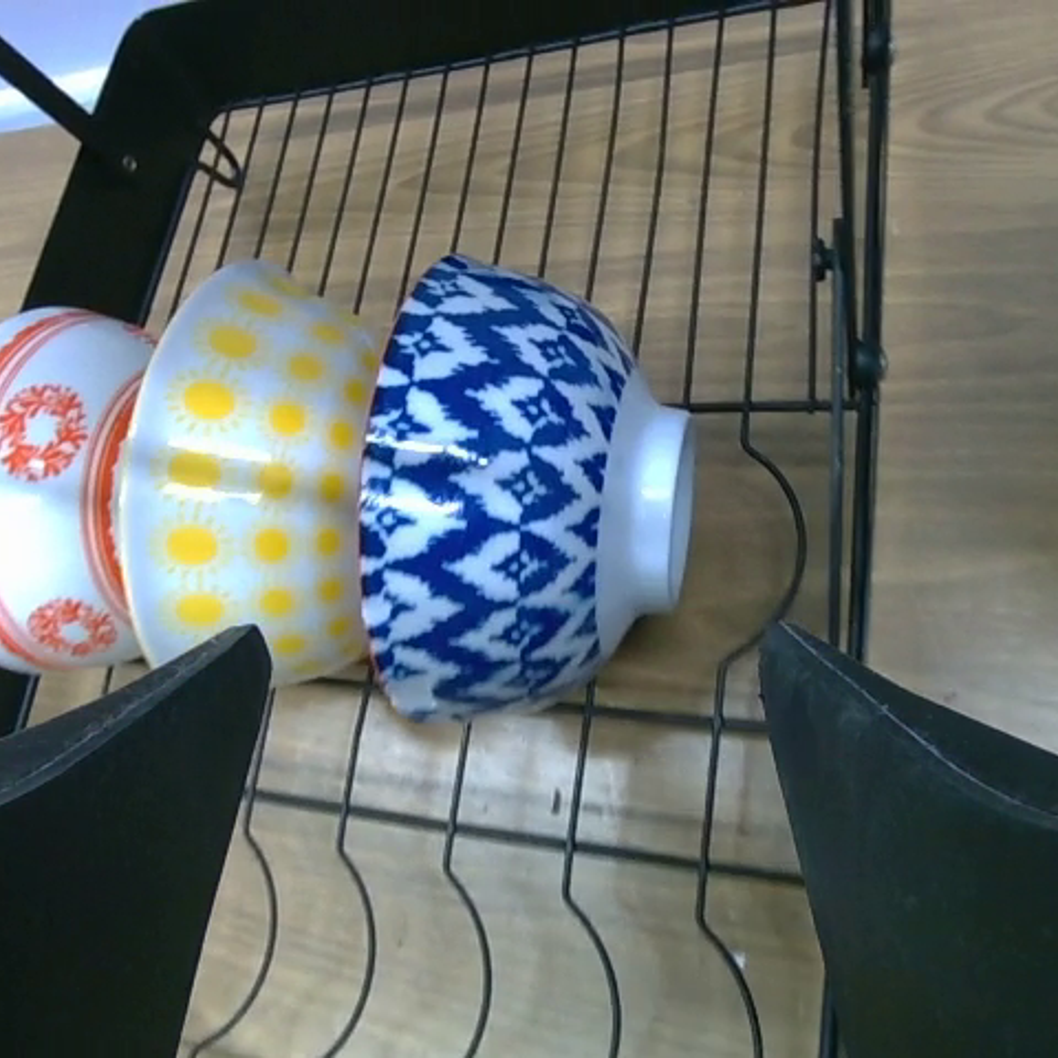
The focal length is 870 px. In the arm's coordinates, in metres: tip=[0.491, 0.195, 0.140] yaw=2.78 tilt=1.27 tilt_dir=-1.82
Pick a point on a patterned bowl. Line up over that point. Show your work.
Patterned bowl: pixel (31, 408)
Spot straight below the gripper: (664, 741)
Offset right in the picture ≈ -0.135 m
Offset up in the picture ≈ 0.078 m
Picture right, in the arm's axes = (cos(yaw), sin(yaw)) = (cos(2.78), sin(2.78)) = (-0.935, 0.354)
Picture up, in the arm's axes = (-sin(yaw), cos(yaw)) = (-0.354, -0.935)
Move = offset right × picture right + offset up × picture up = -0.135 × (-0.935, 0.354) + 0.078 × (-0.354, -0.935) = (0.099, -0.121) m
Goal = tip + move = (0.491, 0.195) + (0.099, -0.121) = (0.590, 0.074) m
Length of the move = √(0.099² + (-0.121)²) = 0.156 m
Lined up before moving (within 0.02 m)? 0.156 ≥ 0.02, so no
